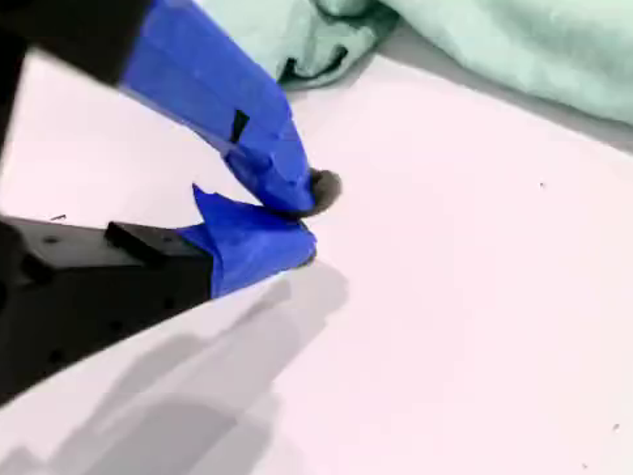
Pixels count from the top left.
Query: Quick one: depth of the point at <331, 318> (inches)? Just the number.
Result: 6.1
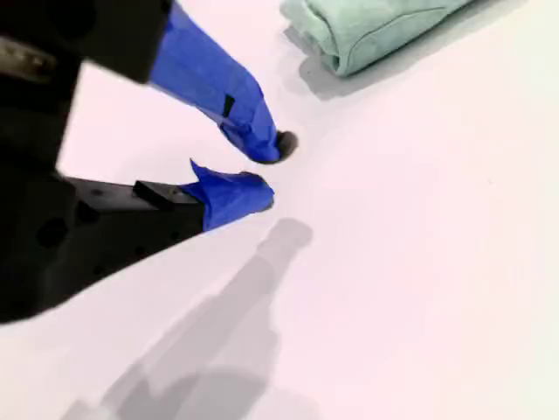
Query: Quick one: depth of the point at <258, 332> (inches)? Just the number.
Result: 5.3
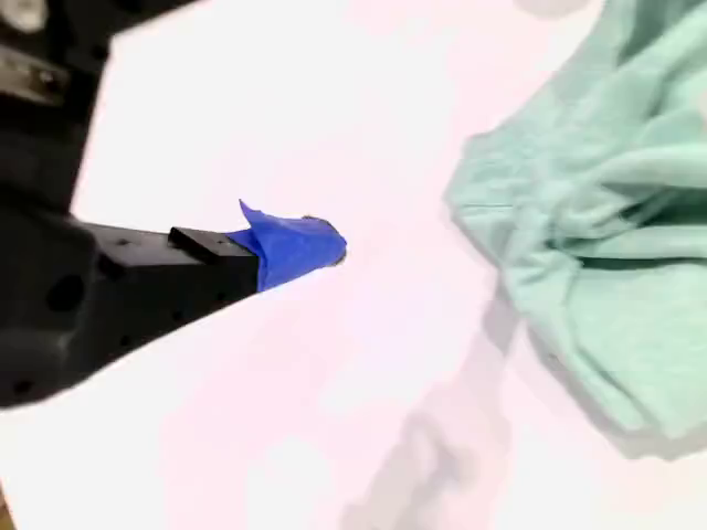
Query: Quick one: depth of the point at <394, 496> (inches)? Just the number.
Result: 7.1
